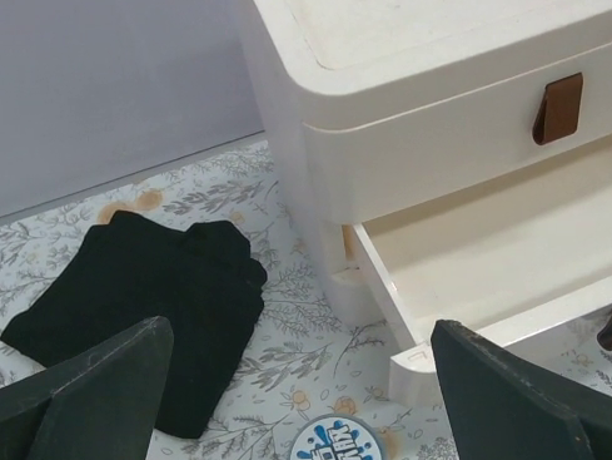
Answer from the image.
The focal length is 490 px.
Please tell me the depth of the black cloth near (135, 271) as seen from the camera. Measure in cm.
Approx. 46.3 cm.
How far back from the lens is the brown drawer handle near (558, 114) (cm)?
Approx. 26.0 cm.
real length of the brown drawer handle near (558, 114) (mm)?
Approx. 34 mm.
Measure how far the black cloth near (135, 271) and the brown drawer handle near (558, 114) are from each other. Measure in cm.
Approx. 36.9 cm.
